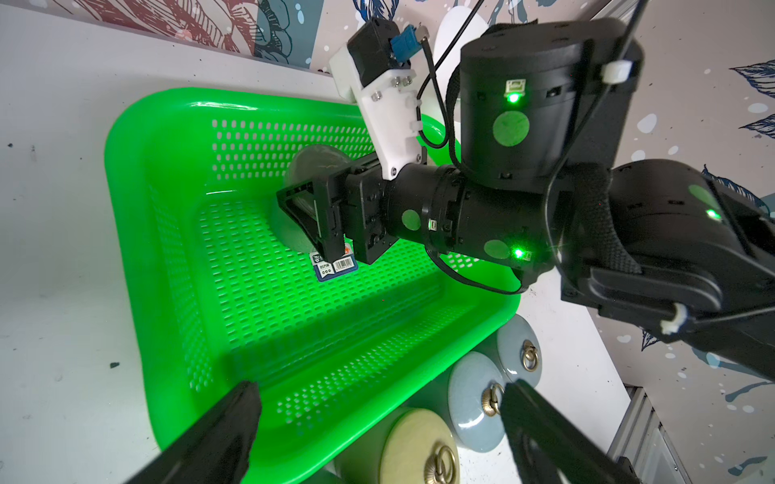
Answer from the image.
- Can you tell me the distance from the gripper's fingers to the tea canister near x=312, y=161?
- about 20 cm
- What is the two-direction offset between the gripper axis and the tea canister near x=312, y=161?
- left: 6 cm / up: 3 cm
